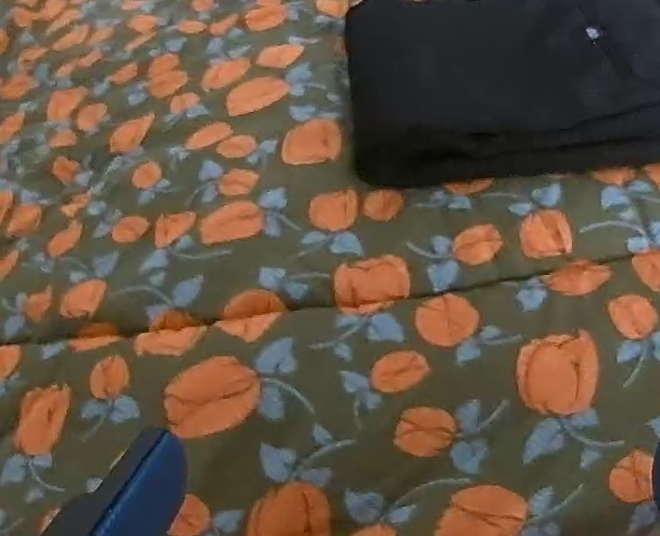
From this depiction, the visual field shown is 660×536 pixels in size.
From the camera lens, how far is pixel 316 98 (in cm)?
45.0

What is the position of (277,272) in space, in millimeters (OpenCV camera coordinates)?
(-32, 3, 351)

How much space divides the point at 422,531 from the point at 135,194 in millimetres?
312

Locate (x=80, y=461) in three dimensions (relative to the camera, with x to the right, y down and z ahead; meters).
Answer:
(-0.146, 0.108, 0.295)

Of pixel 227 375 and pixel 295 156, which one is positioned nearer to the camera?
pixel 227 375

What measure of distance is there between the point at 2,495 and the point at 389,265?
279mm

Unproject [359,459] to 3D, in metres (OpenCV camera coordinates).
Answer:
(0.013, 0.096, 0.278)

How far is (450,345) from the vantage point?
30.2 centimetres

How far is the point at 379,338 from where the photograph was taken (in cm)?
31.2

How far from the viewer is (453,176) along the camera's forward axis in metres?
0.37

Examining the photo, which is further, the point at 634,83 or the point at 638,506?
the point at 634,83

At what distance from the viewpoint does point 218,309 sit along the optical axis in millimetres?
344

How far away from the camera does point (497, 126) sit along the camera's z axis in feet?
1.21

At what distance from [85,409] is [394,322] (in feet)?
0.62

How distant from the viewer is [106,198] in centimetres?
42.8

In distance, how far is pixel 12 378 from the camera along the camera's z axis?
0.34 m

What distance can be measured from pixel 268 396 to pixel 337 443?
0.149 ft

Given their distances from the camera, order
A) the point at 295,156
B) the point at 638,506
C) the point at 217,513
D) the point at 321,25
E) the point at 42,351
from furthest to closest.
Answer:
the point at 321,25 > the point at 295,156 > the point at 42,351 > the point at 217,513 > the point at 638,506

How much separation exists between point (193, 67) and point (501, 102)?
0.966 feet

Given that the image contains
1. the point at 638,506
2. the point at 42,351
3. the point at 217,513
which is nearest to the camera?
the point at 638,506

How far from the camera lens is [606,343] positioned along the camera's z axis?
11.01 inches

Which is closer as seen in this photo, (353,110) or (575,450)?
(575,450)

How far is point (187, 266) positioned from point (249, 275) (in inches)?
1.81
